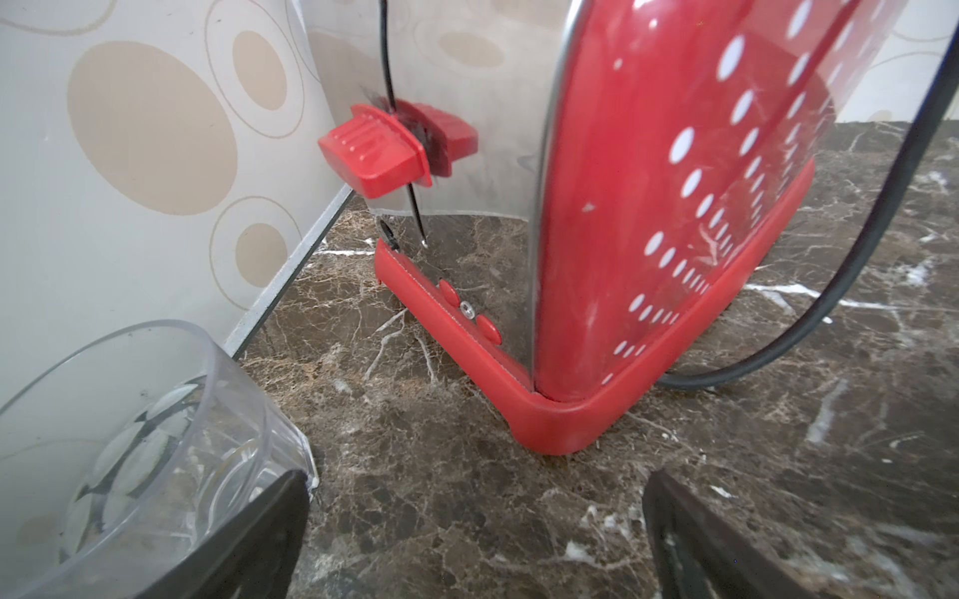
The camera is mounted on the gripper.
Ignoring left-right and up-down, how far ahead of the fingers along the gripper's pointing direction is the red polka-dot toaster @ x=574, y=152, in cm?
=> 1.0 centimetres.
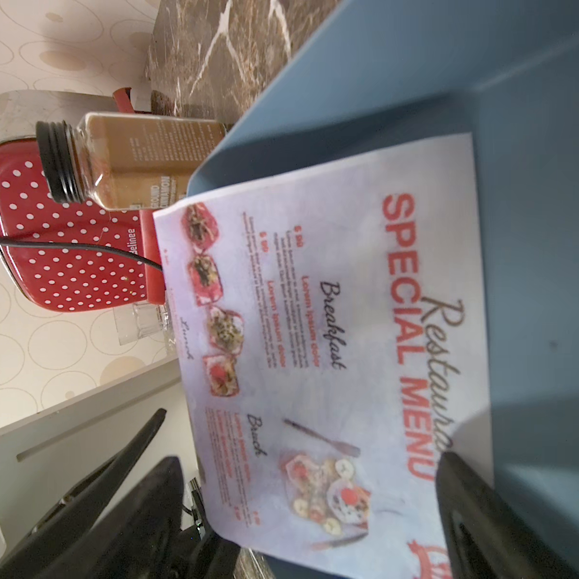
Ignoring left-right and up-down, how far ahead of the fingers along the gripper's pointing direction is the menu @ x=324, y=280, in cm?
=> 2.9 centimetres.
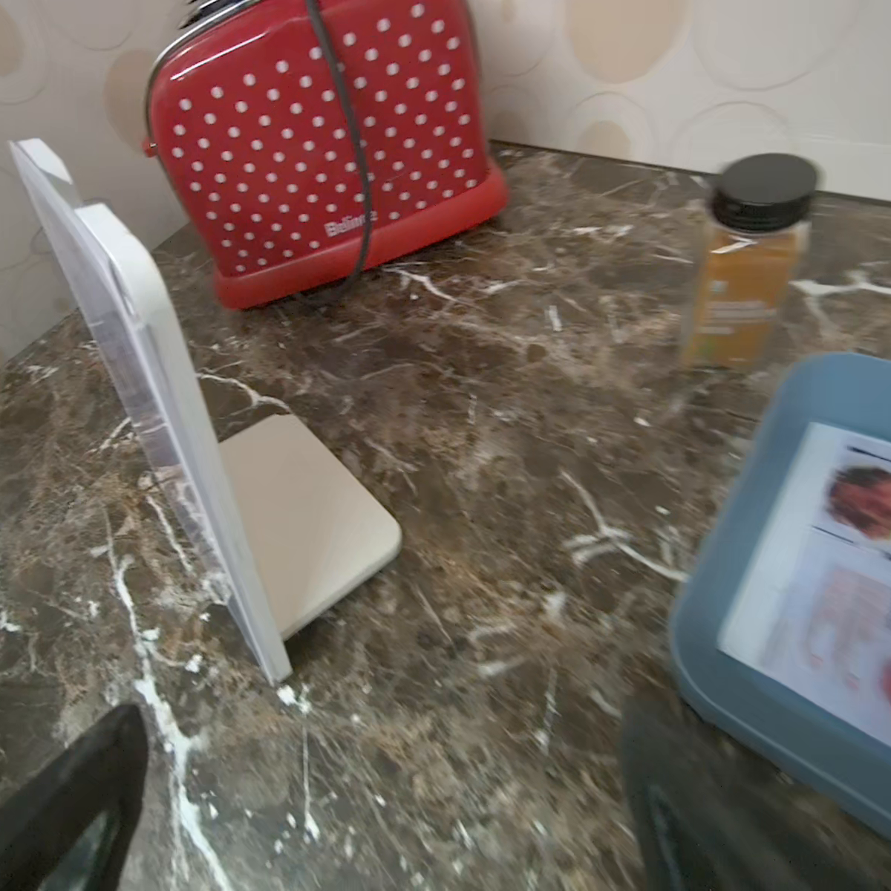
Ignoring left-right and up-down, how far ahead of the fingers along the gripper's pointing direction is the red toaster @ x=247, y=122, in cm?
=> 34.7 centimetres.
